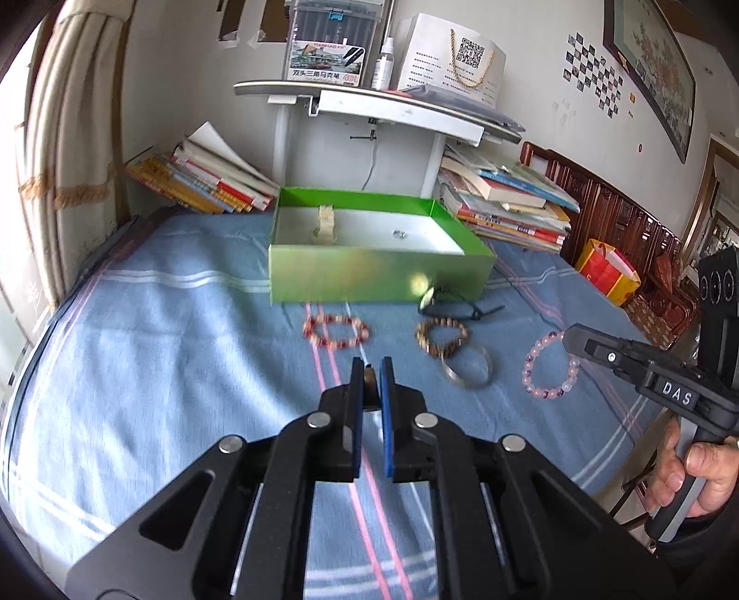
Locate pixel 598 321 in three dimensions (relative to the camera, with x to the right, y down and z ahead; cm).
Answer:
(42.8, 5.4, 40.2)

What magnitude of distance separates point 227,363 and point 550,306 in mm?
463

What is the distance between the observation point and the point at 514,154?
2.297ft

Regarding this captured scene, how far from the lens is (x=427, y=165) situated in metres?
0.614

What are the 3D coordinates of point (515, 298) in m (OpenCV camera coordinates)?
(0.231, 0.008, 0.409)

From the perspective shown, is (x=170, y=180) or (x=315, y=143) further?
(x=315, y=143)

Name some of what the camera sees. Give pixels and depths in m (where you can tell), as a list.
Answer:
- silver bangle (466, 371)
- brown bead bracelet (441, 336)
- white riser shelf (378, 104): 0.309 m
- red bead bracelet (336, 332)
- small ring (399, 235)
- pale bracelet (325, 224)

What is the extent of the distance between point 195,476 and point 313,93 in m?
0.384

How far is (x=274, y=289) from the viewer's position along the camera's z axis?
0.969 feet

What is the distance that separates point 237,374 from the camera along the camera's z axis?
0.733ft

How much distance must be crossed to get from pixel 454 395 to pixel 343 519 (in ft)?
0.501

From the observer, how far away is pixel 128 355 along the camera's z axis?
0.203m

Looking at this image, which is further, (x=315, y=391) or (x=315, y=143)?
(x=315, y=143)

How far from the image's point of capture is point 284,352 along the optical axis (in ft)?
0.845

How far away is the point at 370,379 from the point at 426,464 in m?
0.049

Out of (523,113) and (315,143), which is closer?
(315,143)

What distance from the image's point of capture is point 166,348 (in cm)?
22.5

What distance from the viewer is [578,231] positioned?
92.3 centimetres
